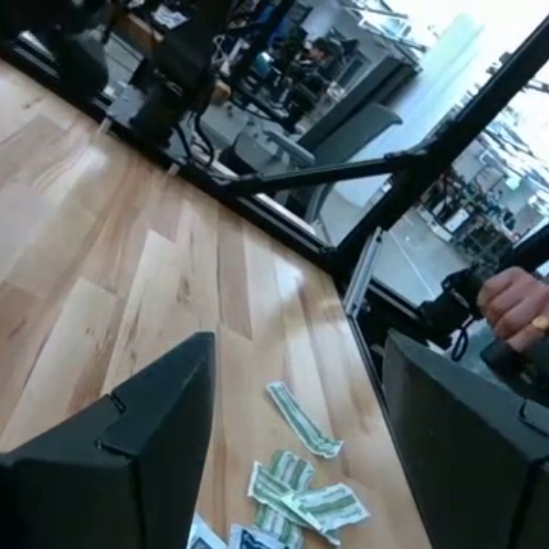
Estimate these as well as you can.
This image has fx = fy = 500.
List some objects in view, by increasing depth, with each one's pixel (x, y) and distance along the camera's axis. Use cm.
1. green white packet: [330, 508], 37.6 cm
2. green white packet: [321, 444], 43.6 cm

